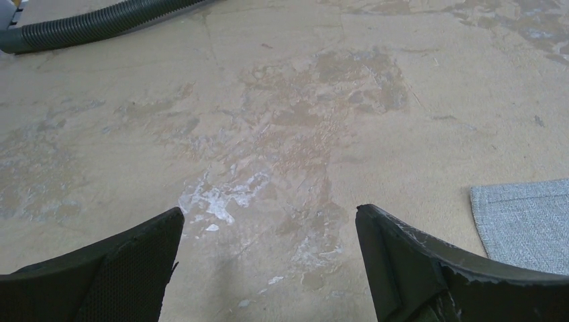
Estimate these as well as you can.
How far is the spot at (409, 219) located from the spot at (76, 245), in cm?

Approximately 22.5 centimetres.

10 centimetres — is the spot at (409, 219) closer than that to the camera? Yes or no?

No.

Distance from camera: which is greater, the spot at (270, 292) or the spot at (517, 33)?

The spot at (517, 33).

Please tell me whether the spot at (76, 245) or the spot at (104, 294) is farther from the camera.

The spot at (76, 245).

